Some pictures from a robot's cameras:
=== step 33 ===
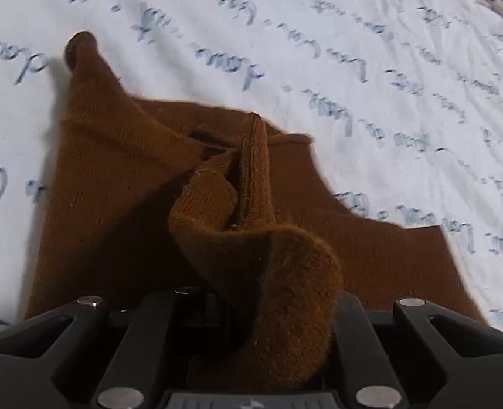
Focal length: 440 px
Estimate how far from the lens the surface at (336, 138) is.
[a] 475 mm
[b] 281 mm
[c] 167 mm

[b]

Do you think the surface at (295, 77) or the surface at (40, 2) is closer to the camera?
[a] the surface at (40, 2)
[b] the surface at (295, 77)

[a]

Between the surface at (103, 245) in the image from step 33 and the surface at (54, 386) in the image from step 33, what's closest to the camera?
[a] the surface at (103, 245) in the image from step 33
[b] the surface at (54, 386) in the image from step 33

[b]

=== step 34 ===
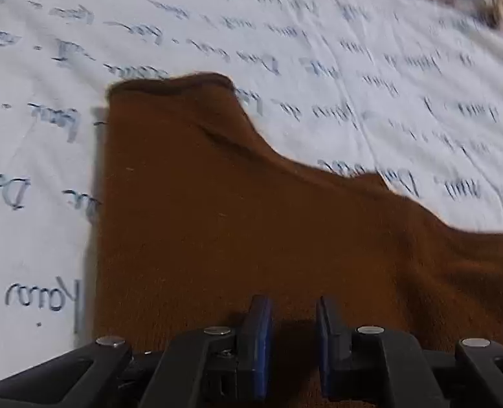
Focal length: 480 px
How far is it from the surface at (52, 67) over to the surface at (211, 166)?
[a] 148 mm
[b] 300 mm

[a]

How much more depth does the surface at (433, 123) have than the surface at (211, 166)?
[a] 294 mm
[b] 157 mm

[b]

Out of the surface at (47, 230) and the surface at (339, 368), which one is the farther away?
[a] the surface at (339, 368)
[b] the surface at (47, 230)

[b]

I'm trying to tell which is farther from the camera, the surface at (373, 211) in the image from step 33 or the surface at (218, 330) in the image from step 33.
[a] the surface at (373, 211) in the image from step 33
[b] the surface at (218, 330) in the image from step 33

[a]

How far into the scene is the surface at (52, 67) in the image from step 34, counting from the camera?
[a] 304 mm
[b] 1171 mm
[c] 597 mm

[a]

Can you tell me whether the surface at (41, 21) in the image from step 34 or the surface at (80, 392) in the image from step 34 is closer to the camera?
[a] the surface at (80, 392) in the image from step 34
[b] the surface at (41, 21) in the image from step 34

[a]

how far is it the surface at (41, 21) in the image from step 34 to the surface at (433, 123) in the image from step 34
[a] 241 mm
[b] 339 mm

[b]

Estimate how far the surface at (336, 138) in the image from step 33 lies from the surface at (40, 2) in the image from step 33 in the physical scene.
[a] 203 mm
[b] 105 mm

[a]

